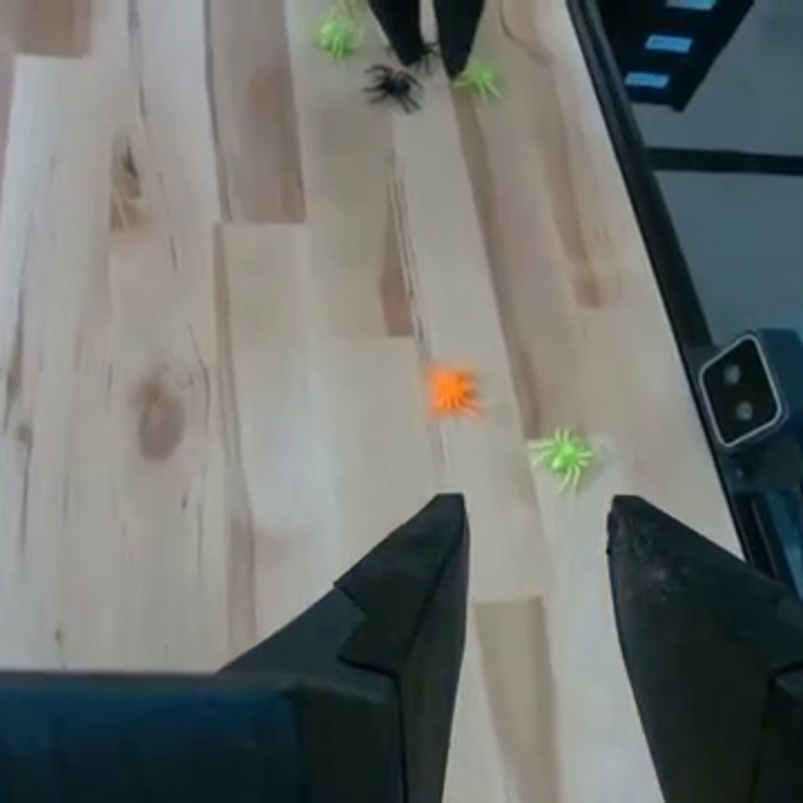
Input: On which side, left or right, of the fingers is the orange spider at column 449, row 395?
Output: left
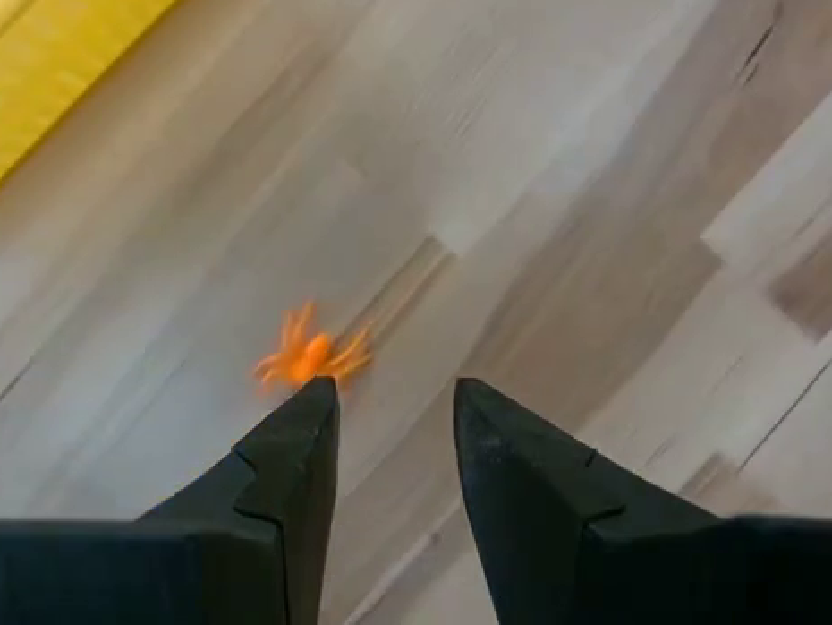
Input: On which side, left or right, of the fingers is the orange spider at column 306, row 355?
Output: left
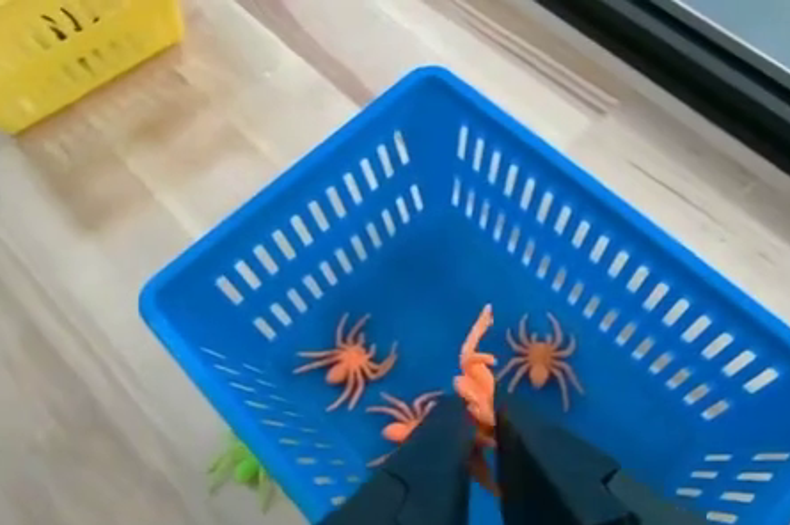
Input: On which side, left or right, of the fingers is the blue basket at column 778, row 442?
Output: right
